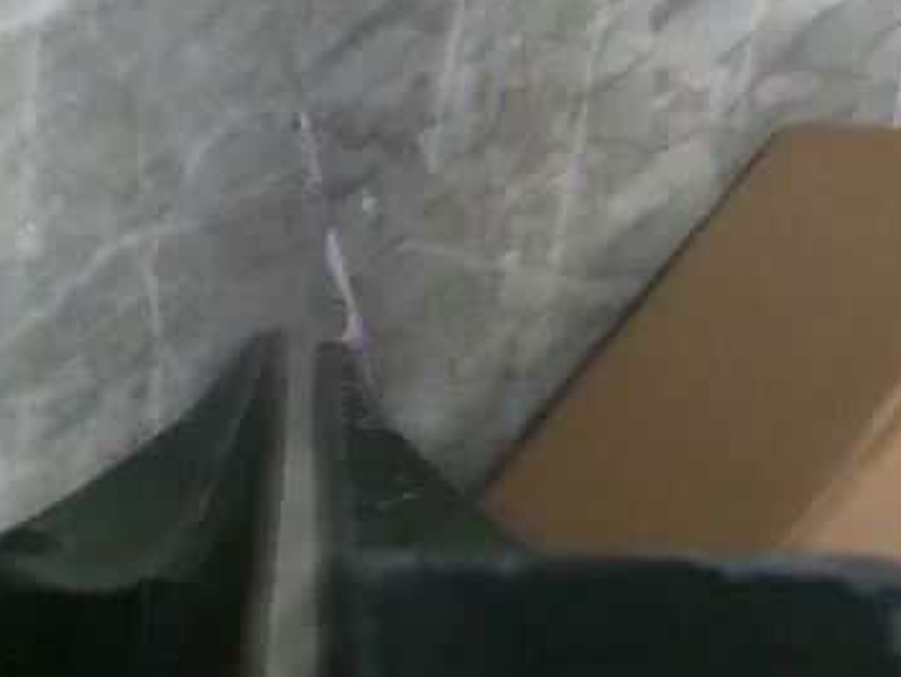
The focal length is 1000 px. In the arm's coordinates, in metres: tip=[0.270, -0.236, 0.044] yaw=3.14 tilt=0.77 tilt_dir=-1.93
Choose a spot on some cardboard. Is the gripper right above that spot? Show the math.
Cardboard: at (894, 356)
Where the gripper would land: (251, 310)
Offset right in the picture ≈ 0.083 m
Offset up in the picture ≈ 0.002 m
Picture right, in the arm's axes = (cos(yaw), sin(yaw)) = (cos(3.14), sin(3.14)) = (-1.000, 0.002)
Picture up, in the arm's axes = (-sin(yaw), cos(yaw)) = (-0.002, -1.000)
Move = offset right · picture right + offset up · picture up = 0.083 · (-1.000, 0.002) + 0.002 · (-0.002, -1.000) = (-0.083, -0.002) m
New position = tip + move = (0.270, -0.236) + (-0.083, -0.002) = (0.187, -0.238) m
Distance to move = √((-0.083)² + (-0.002)²) = 0.083 m
Lined up (within 0.02 m)? 0.083 ≥ 0.02, so no
